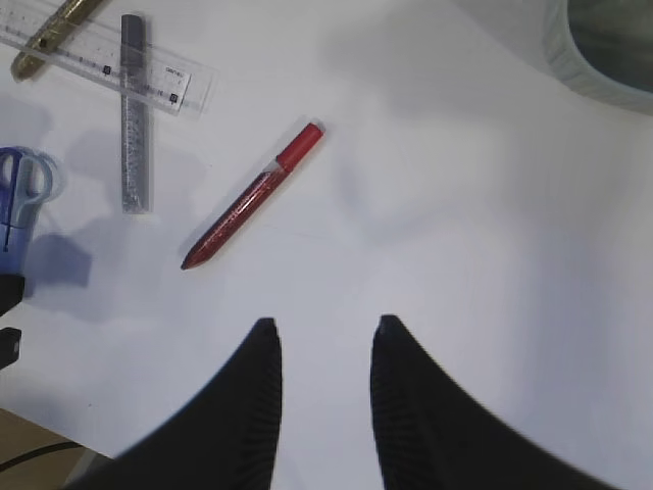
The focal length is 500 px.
What left-right shift would put the TCP in line with the scissors?
Answer:
left: 21.3cm
My fingers need to get to the ruler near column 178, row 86. Left or right, up or down, forward or back, by how much each?
Answer:
left: 9.2cm, up: 1.8cm, forward: 24.7cm
Do you know how far the fingertips are from the red pen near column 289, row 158?
Answer:
20.9cm
